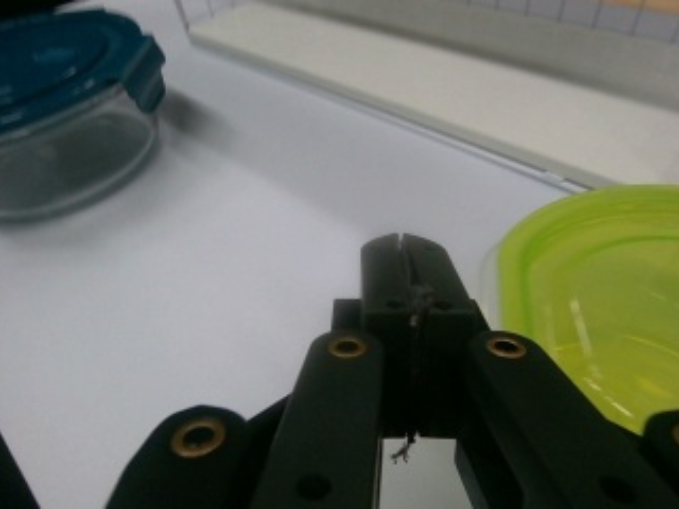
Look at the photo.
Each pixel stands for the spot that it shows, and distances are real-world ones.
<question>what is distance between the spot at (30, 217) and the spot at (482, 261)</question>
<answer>253 mm</answer>
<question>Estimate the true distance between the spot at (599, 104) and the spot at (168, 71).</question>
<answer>323 mm</answer>
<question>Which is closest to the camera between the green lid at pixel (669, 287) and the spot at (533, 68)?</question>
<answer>The green lid at pixel (669, 287)</answer>
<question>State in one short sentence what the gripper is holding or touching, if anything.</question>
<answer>The gripper's jaws are closed together and don't appear to be holding any object.</answer>
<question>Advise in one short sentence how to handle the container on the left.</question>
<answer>Hold it steady by its clear sides and avoid knocking the clip on its lid.</answer>
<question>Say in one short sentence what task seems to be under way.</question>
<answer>The gripper seems to be positioned over a white surface to work with the food containers or lids, though the exact task isn't clear.</answer>
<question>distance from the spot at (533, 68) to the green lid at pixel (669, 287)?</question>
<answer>182 mm</answer>
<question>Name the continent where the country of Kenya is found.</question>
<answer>Africa</answer>
